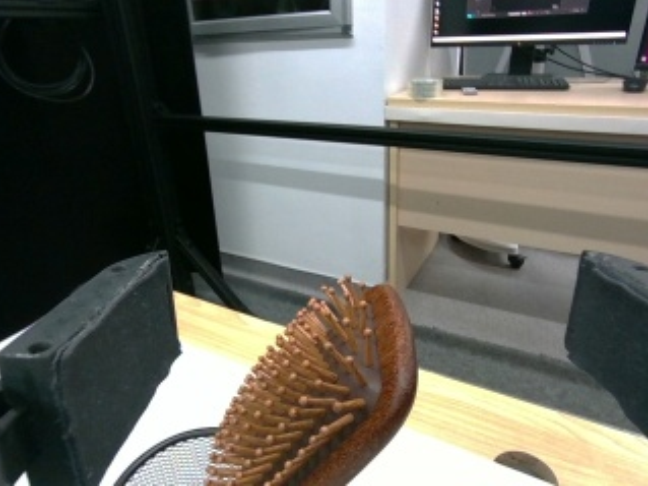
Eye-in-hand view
Where in the image do you see a desk, and how far from the camera (in m)? -> (x=561, y=110), 1.1 metres
Based on this photo, what's the distance between the spot at pixel (x=254, y=297) and the spot at pixel (x=340, y=202)? Roughly is fine. -> Straight line: 0.5 metres.
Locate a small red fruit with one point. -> The camera can't see the small red fruit from here.
